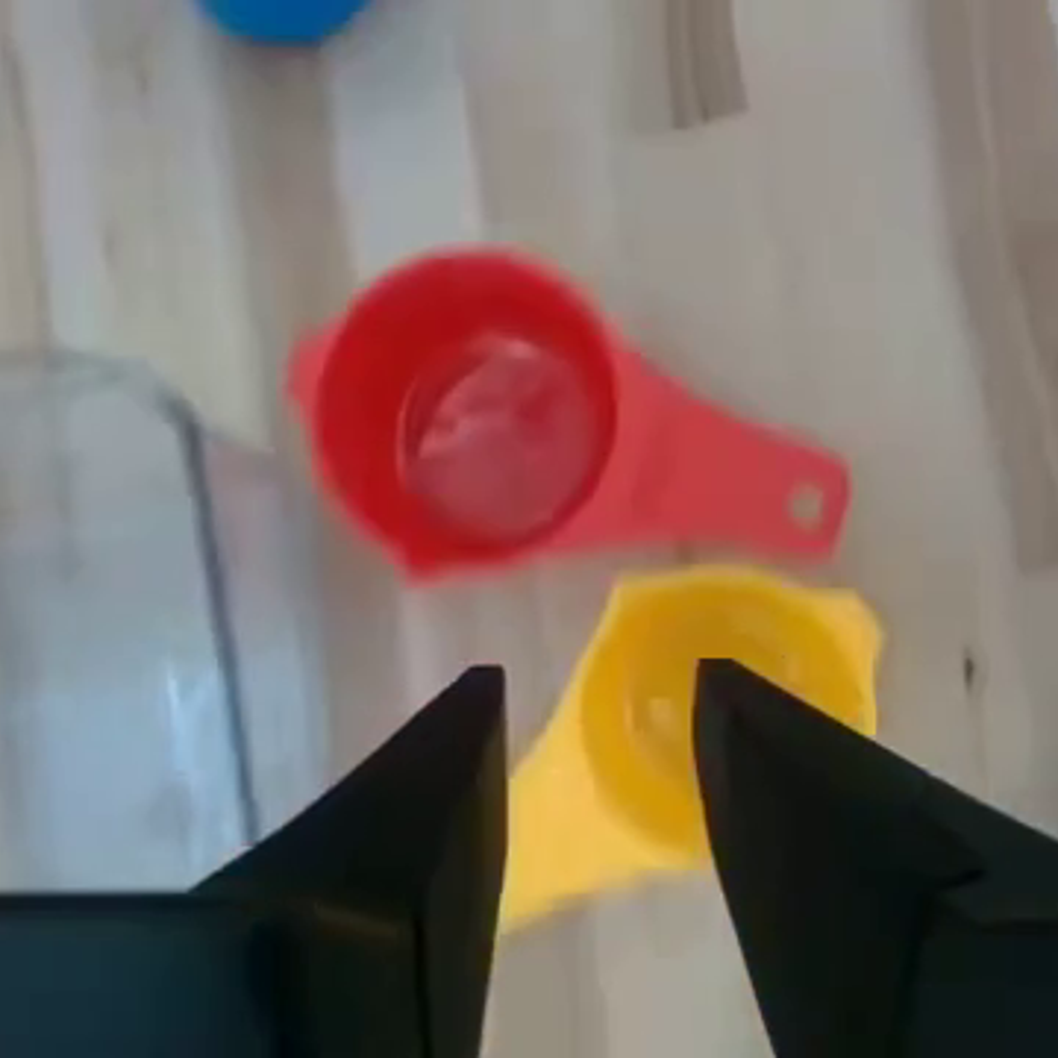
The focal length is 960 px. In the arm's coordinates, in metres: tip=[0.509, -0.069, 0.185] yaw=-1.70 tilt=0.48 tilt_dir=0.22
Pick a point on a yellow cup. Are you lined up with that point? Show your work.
Yellow cup: pixel (606, 824)
Spot straight below the gripper: (647, 664)
Offset right in the image ≈ -0.011 m
Offset up in the image ≈ -0.040 m
Image right, in the arm's axes = (cos(yaw), sin(yaw)) = (cos(-1.70), sin(-1.70)) = (-0.129, -0.992)
Image up, in the arm's axes = (-sin(yaw), cos(yaw)) = (0.992, -0.129)
Move = offset right × image right + offset up × image up = -0.011 × (-0.129, -0.992) + (-0.040) × (0.992, -0.129) = (-0.038, 0.016) m
Target = tip + move = (0.509, -0.069) + (-0.038, 0.016) = (0.471, -0.053) m
Length of the move = √((-0.038)² + 0.016²) = 0.041 m
Lined up (within 0.02 m)? 0.041 ≥ 0.02, so no
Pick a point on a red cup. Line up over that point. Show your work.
Red cup: pixel (509, 442)
Spot straight below the gripper: (647, 664)
Offset right in the image ≈ -0.042 m
Offset up in the image ≈ 0.067 m
Image right, in the arm's axes = (cos(yaw), sin(yaw)) = (cos(-1.70), sin(-1.70)) = (-0.129, -0.992)
Image up, in the arm's axes = (-sin(yaw), cos(yaw)) = (0.992, -0.129)
Move = offset right × image right + offset up × image up = -0.042 × (-0.129, -0.992) + 0.067 × (0.992, -0.129) = (0.072, 0.033) m
Target = tip + move = (0.509, -0.069) + (0.072, 0.033) = (0.581, -0.036) m
Length of the move = √(0.072² + 0.033²) = 0.079 m
Lined up before the move (within 0.02 m)? 0.079 ≥ 0.02, so no
